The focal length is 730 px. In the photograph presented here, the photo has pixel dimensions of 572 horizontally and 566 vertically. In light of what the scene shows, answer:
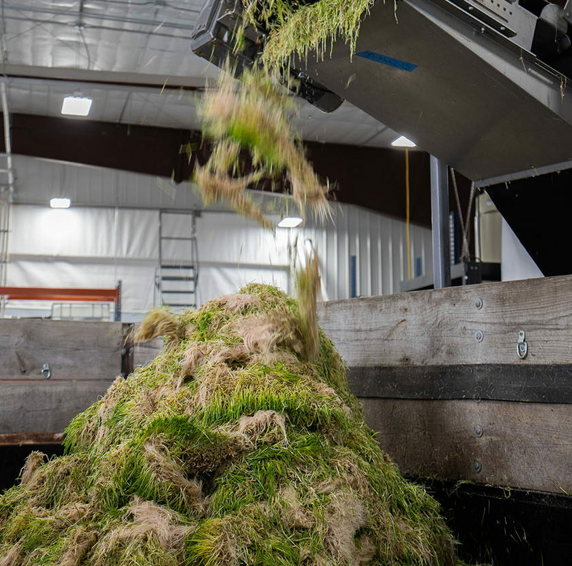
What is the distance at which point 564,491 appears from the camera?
1917 millimetres

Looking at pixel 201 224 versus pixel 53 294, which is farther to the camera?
pixel 201 224

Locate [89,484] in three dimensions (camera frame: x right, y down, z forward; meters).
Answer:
(-0.55, 0.57, 2.04)

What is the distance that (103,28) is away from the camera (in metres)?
11.3

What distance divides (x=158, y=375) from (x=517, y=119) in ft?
4.93

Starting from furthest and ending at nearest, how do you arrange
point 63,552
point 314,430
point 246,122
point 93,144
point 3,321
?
point 93,144 → point 3,321 → point 246,122 → point 314,430 → point 63,552

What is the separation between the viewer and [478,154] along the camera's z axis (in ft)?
9.29

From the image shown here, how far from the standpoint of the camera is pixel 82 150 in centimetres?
1470

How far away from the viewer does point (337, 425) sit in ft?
6.86

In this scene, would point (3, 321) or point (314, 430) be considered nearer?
point (314, 430)

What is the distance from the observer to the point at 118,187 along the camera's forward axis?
15.8 meters

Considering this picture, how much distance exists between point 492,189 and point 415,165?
1287 centimetres

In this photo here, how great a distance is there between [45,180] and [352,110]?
6.68 meters

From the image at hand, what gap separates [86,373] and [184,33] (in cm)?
933

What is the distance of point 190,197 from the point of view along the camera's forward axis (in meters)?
16.3

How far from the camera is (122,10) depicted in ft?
35.0

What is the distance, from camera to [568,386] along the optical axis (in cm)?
193

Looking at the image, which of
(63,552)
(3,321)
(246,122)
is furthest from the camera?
(3,321)

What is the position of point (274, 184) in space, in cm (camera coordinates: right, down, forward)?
(-4, -35, 256)

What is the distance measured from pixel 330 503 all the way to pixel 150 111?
13.6m

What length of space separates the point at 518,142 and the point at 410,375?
3.15 ft

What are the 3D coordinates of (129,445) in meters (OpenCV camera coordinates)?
(-0.42, 0.44, 1.94)
